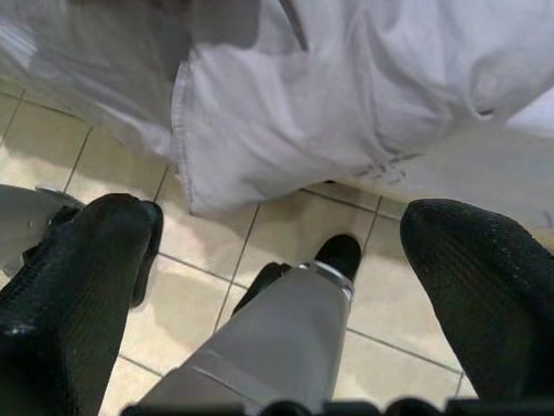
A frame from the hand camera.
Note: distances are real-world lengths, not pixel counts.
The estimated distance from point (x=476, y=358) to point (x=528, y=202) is 36.6 cm.
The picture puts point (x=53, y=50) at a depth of 38.6 cm.
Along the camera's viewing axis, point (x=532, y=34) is 23.0 cm out.
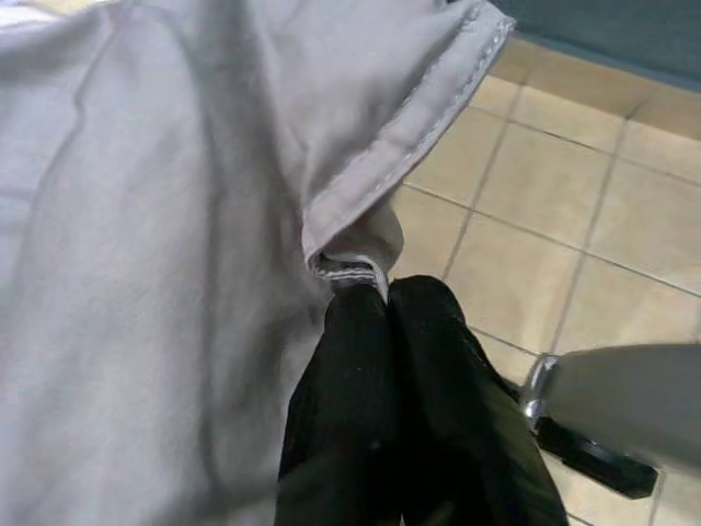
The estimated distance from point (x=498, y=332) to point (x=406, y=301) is 71.4 cm.
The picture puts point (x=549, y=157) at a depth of 83.0 cm.
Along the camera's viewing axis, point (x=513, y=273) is 76.9 cm out.
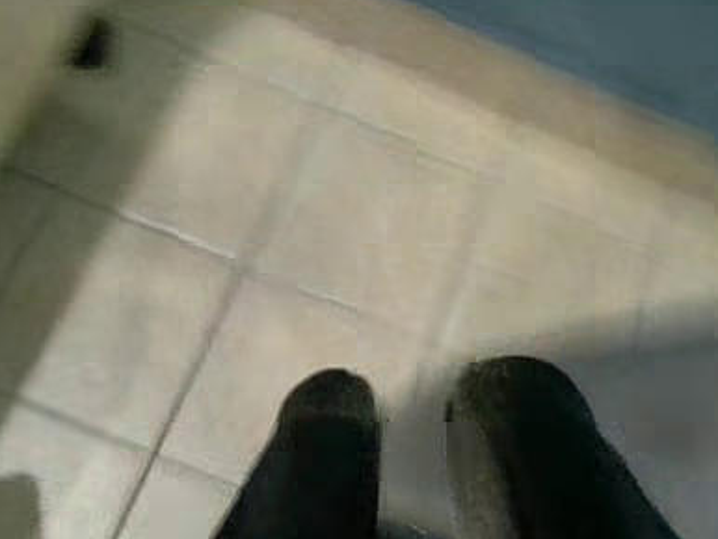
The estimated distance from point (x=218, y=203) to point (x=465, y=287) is 25.5 cm.
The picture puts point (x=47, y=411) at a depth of 62.8 cm.
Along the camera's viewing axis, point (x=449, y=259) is 74.9 cm out.
